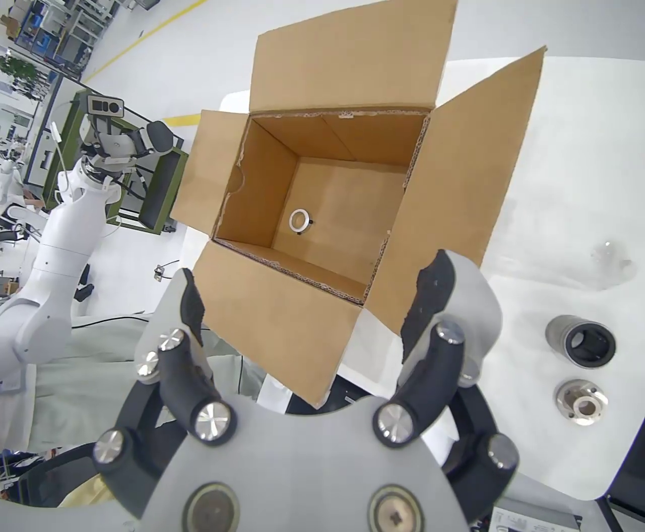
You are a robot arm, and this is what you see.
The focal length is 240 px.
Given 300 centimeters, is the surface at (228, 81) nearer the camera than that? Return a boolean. true
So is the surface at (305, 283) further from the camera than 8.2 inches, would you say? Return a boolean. true
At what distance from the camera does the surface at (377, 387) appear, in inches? Approximately 16.3 inches.
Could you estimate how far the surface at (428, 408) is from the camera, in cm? Approximately 6.3 centimeters.
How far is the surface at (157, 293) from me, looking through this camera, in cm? 194.2 centimeters.
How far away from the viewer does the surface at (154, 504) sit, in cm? I'd estimate 4.4 centimeters.
